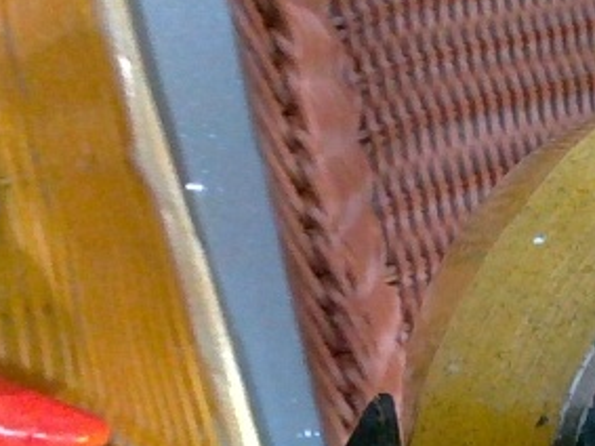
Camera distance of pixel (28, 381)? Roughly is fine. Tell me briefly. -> Looking through the camera, pixel (28, 381) is about 0.25m away.
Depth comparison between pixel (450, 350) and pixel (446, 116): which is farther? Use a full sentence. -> Of pixel (450, 350) and pixel (446, 116), the one sitting further away is pixel (446, 116).
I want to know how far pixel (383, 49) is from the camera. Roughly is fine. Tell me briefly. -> The photo places pixel (383, 49) at a depth of 0.27m.
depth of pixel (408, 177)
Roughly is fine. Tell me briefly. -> The camera is separated from pixel (408, 177) by 0.27m.
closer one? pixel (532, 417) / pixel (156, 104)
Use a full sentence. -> Of pixel (532, 417) and pixel (156, 104), the camera is closer to pixel (532, 417).
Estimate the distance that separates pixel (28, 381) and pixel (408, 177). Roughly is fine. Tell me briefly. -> A string stretched from pixel (28, 381) to pixel (408, 177) would measure 0.13m.
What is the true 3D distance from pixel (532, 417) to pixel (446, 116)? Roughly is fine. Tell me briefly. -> A string stretched from pixel (532, 417) to pixel (446, 116) would measure 0.20m.
